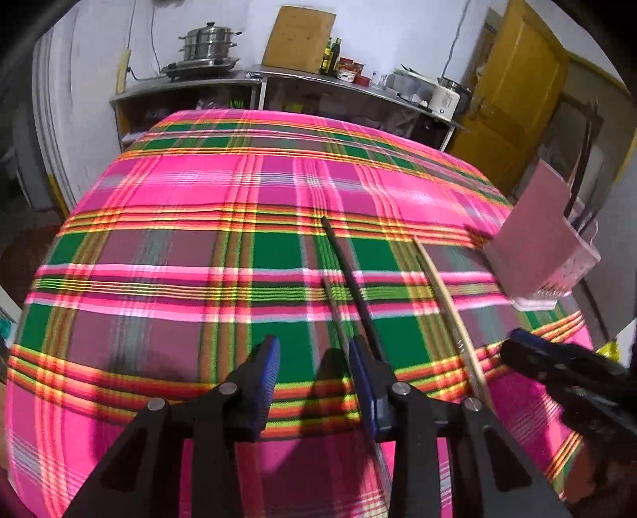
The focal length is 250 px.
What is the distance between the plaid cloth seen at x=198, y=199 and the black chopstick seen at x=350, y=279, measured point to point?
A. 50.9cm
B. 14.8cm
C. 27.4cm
B
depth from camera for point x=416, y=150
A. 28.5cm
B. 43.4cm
B
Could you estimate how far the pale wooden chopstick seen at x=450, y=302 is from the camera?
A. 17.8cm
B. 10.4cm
A
